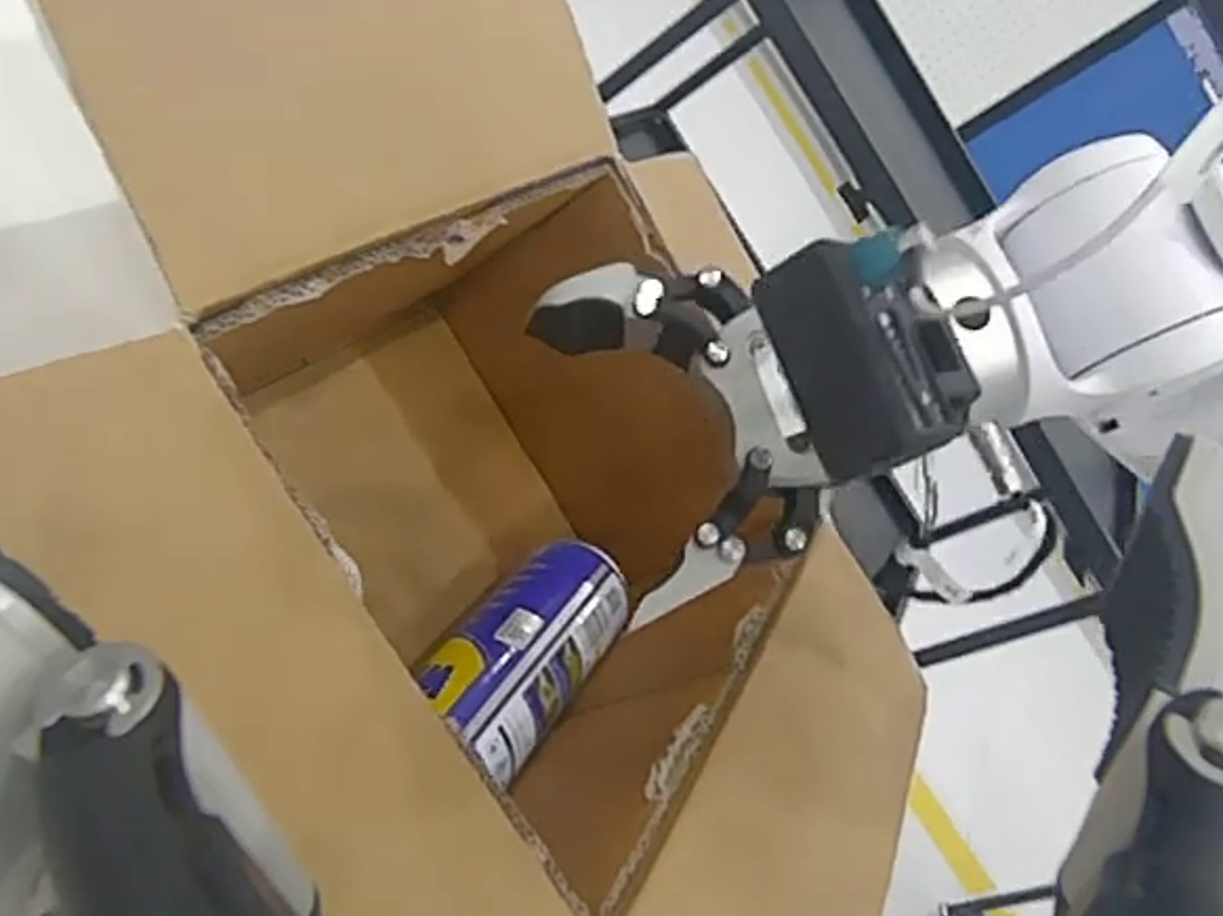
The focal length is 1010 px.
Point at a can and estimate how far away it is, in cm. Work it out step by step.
Location: (528, 646)
Opposite edges: (473, 611), (578, 688)
Size in pixels = √((578 - 473)² + (688 - 611)²) = 130 px
Actual size ≈ 6.3 cm
Distance from the camera = focal length · actual size / size in pixels = 1010 · 6.3 / 130 = 48.9 cm
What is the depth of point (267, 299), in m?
0.319
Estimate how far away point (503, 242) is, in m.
0.567
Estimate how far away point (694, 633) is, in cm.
49.8
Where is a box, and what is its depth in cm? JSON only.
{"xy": [349, 122], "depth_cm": 35.7}
